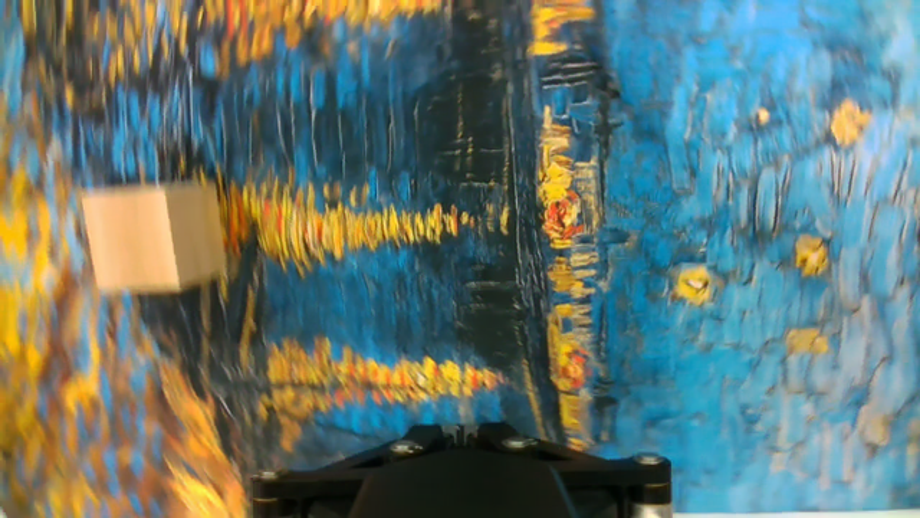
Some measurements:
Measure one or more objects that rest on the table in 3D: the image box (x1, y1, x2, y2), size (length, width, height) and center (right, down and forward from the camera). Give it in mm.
wooden cube: [82, 183, 226, 294], [66, 62, 60], [-198, -16, 437] mm

